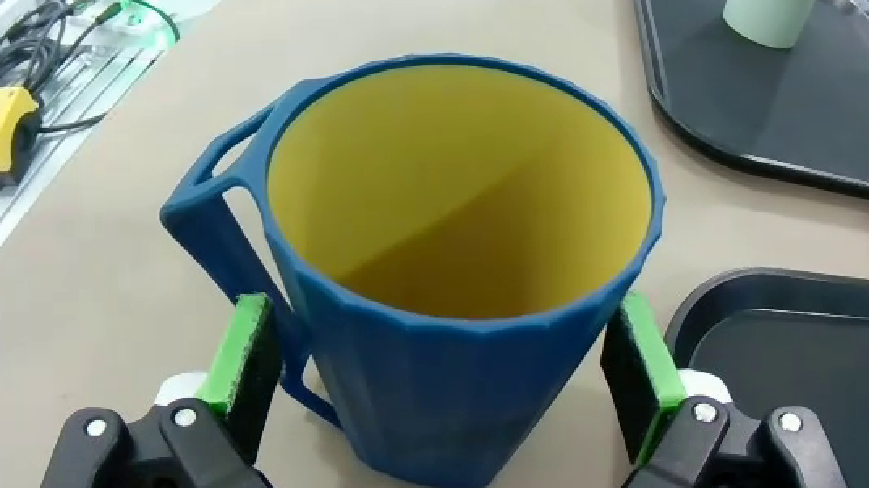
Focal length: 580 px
Edge to edge, the blue cup spans 8.1 centimeters.
The black tray at <832, 115> lies at roughly 34.1 centimeters from the camera.
